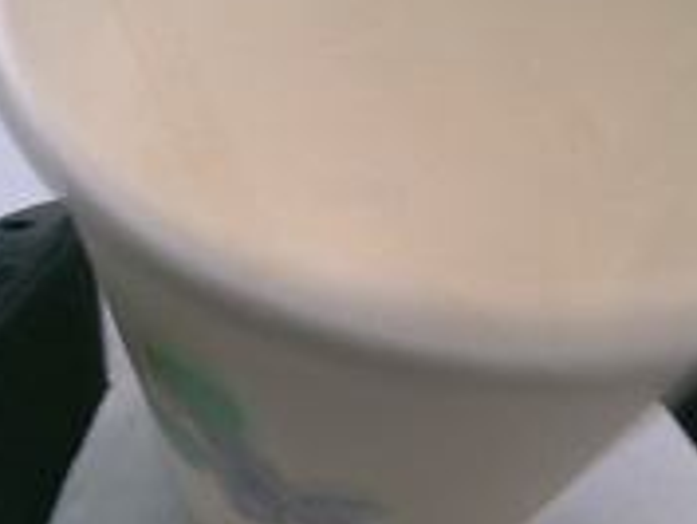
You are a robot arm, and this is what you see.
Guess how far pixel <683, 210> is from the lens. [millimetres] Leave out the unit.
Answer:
88
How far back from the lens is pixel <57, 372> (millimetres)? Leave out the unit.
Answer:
84
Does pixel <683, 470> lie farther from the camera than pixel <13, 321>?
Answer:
yes
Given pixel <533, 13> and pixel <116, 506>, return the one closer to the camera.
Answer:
pixel <533, 13>
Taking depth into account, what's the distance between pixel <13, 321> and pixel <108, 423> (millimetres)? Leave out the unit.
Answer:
53
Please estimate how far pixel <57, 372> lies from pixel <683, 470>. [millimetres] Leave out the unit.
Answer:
95
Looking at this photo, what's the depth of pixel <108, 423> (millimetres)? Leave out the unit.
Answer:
125
